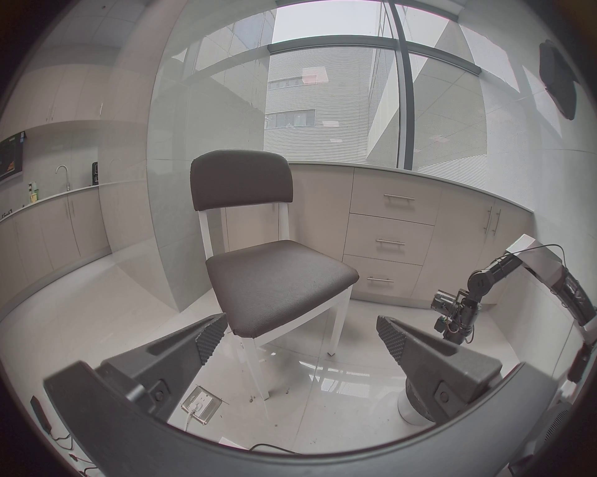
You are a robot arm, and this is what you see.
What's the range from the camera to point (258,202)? 59.9 cm
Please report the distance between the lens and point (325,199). 79.2 cm
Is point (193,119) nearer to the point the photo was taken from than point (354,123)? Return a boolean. true
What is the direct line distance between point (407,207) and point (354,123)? 85.4 cm
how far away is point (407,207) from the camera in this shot 67.9 cm
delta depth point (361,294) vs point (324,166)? 20.4 cm
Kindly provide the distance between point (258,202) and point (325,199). 35.1 cm
